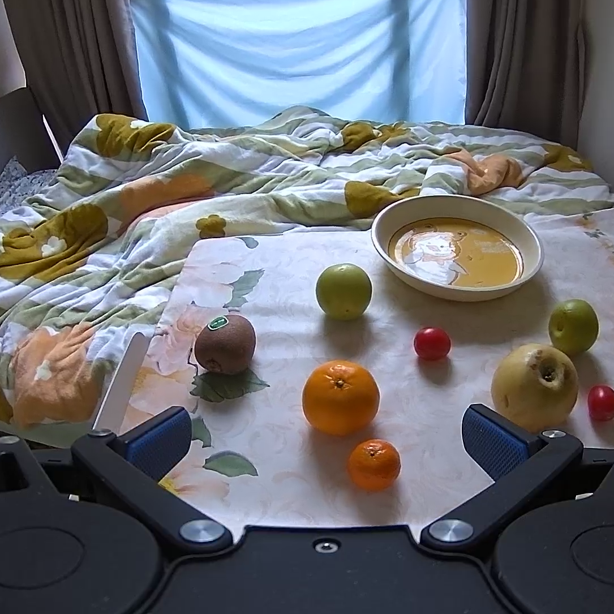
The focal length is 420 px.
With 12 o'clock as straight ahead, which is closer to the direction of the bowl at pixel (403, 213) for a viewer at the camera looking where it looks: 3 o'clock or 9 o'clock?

3 o'clock.

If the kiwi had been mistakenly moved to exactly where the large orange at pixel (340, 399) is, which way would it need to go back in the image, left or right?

Left.

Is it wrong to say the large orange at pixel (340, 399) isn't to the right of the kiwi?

Yes.

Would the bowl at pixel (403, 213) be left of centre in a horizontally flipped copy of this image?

Yes.

